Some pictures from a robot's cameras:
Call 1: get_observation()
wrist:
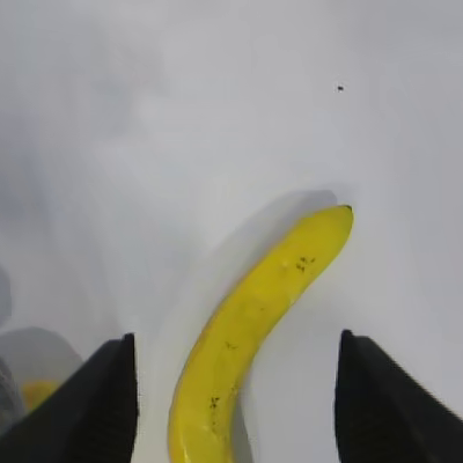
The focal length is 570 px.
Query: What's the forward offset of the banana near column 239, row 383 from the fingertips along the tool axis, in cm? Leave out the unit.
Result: 16.3
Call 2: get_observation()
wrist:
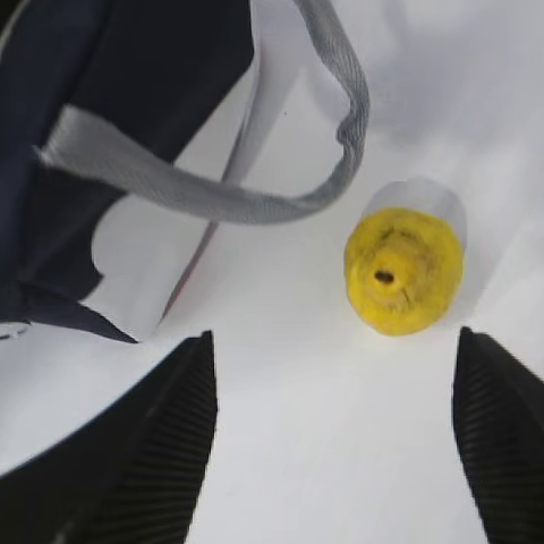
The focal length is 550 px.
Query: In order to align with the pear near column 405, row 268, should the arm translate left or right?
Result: right
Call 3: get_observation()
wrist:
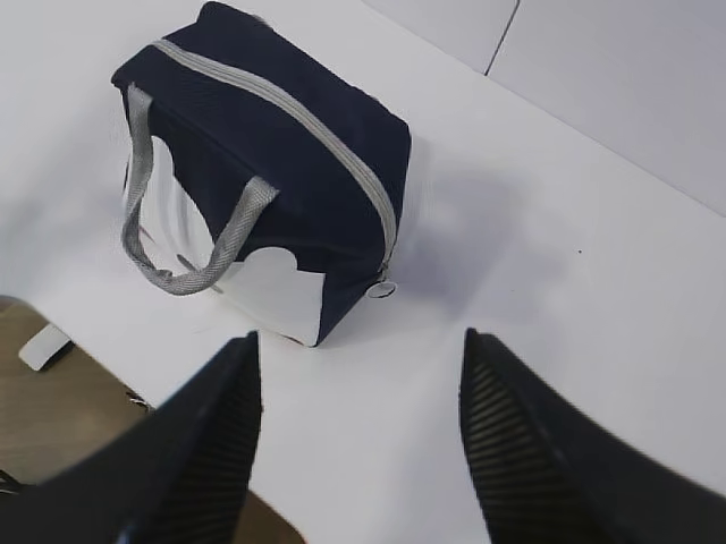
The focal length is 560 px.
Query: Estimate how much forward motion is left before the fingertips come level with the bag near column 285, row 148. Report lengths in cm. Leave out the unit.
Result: 25.4
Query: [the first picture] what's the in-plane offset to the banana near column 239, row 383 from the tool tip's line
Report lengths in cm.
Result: right 0.5, down 12.6
